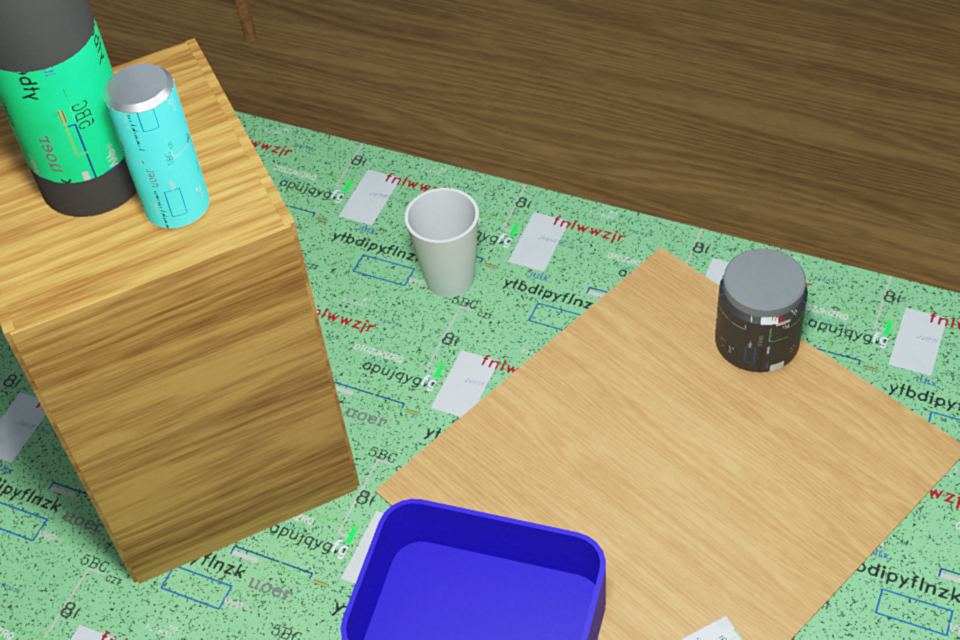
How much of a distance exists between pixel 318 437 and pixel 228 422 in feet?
0.346

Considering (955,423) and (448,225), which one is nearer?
(955,423)

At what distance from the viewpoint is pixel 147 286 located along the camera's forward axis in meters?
1.141

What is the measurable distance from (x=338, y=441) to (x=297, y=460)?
0.140 ft

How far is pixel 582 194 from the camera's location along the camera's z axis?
2897 millimetres

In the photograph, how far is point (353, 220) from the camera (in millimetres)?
1701

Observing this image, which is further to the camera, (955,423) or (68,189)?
(955,423)

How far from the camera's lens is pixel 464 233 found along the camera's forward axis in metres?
1.535

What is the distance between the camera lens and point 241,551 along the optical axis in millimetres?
1432

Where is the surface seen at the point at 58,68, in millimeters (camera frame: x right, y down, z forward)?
(-310, -185, 1072)

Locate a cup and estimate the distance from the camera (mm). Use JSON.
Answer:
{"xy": [444, 222], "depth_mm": 1609}

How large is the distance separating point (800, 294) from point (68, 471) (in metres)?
0.767

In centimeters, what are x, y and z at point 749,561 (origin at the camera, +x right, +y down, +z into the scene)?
(25.5, 22.9, 138.3)

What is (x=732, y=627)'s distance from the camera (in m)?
1.295

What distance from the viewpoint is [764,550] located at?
1389 mm

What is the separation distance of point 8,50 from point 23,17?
3.4cm

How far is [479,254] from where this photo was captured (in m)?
1.654

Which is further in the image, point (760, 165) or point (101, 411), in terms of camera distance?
point (760, 165)
